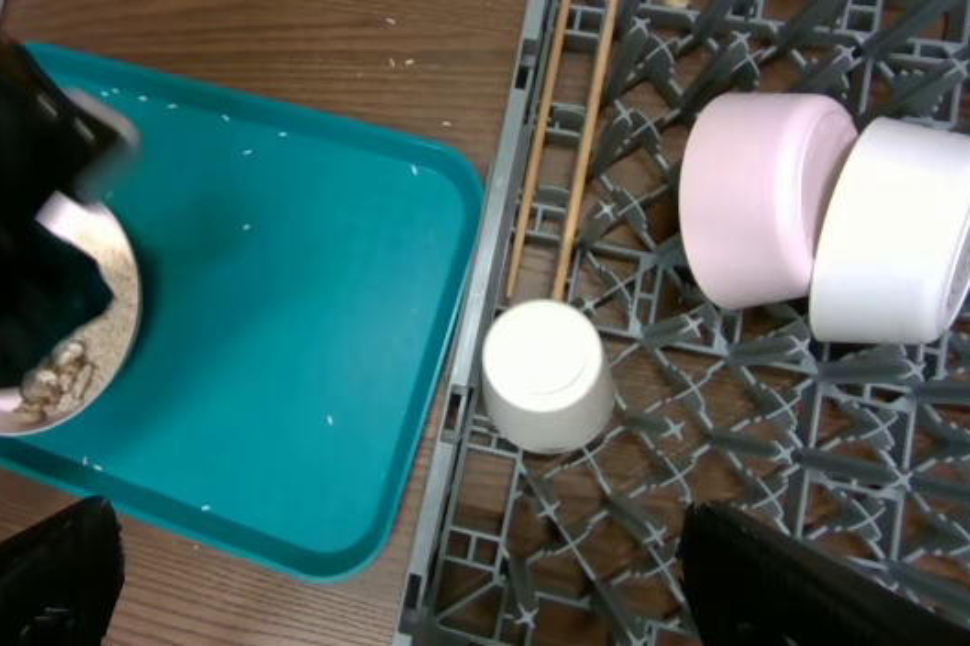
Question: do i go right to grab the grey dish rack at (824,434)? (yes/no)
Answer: yes

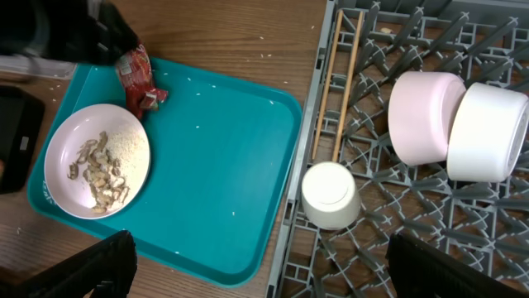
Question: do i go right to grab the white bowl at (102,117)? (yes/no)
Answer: no

